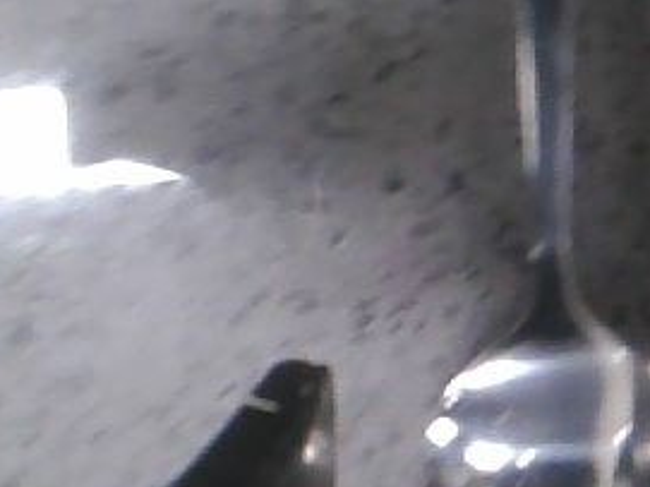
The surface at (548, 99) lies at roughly 0.161 meters from the camera.
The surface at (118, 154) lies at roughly 0.166 meters from the camera.
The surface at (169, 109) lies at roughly 0.164 meters from the camera.
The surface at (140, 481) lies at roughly 0.182 meters from the camera.
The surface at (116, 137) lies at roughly 0.165 meters from the camera.
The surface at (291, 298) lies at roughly 0.172 meters from the camera.
